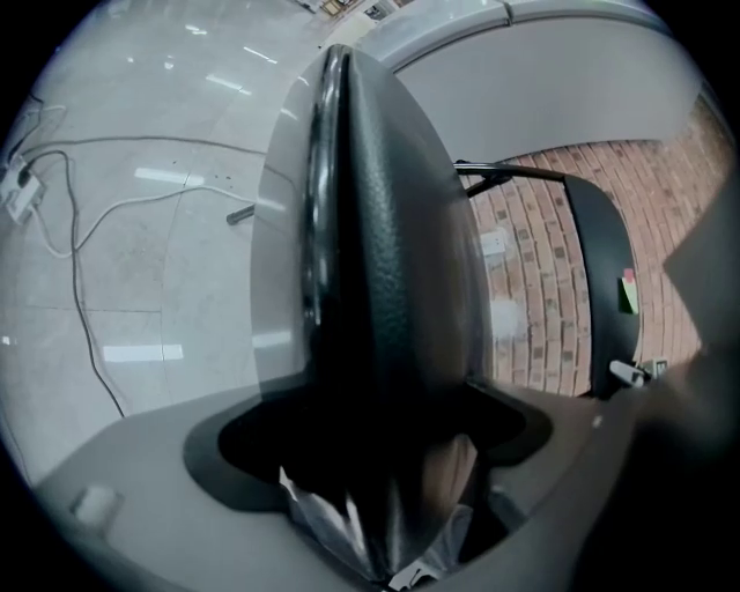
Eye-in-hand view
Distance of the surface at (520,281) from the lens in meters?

I'd say 0.522 m.

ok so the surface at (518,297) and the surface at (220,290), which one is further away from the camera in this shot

The surface at (518,297) is further.

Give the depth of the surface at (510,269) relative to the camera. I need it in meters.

I'd estimate 0.545 m.

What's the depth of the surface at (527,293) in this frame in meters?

It's 0.505 m away.

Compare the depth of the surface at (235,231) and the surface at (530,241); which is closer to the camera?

The surface at (235,231) is closer.

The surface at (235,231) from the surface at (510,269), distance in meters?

My estimate is 0.836 m.

